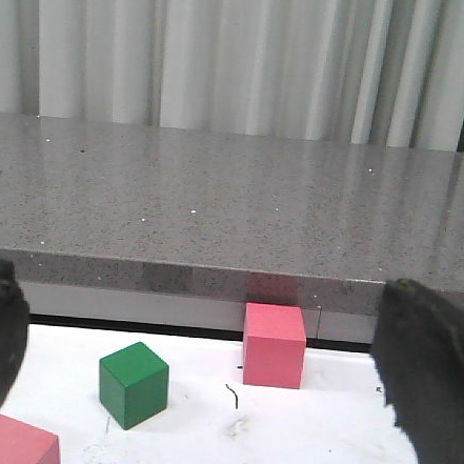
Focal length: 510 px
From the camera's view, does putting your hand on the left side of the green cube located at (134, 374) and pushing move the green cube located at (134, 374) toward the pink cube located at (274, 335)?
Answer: yes
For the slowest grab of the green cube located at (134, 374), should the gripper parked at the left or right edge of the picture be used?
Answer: right
